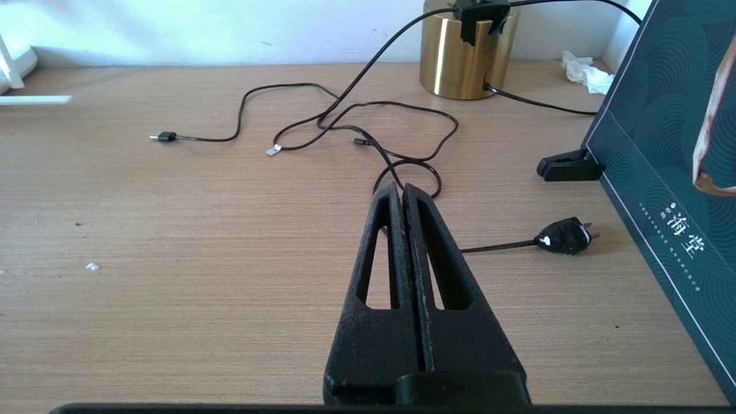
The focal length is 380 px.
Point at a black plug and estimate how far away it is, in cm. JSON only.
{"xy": [566, 237], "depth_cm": 33.0}
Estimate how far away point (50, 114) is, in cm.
50.2
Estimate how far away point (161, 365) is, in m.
0.274
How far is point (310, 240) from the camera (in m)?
0.349
